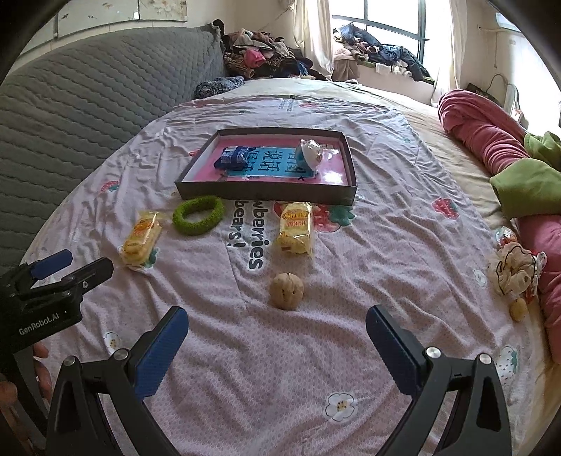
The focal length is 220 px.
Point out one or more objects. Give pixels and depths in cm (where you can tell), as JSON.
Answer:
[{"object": "rolled pink blanket", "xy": [483, 129]}, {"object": "small cream plush toy", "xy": [515, 274]}, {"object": "dark blue packet", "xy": [234, 156], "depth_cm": 38.4}, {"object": "walnut", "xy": [286, 291], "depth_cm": 20.0}]

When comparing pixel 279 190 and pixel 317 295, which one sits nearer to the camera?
pixel 317 295

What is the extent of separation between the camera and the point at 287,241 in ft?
0.79

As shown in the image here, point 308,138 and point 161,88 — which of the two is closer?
point 308,138

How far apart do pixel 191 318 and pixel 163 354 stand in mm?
131

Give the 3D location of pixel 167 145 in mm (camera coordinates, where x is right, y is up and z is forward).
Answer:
(-316, 285, 507)

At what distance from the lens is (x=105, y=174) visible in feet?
1.40

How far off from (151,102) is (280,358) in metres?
1.10

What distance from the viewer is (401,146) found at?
461mm

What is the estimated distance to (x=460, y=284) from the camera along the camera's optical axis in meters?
0.20

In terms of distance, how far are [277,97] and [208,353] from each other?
0.92 meters

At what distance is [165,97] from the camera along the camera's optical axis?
78.0cm

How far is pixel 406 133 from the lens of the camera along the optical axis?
1.710ft

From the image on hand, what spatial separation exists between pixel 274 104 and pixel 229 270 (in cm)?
69.5

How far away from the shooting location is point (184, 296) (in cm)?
22.1

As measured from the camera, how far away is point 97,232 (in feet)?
0.98

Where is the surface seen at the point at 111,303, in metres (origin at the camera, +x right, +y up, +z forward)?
(-0.219, -0.076, 0.213)

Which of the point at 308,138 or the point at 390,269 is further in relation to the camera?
the point at 308,138
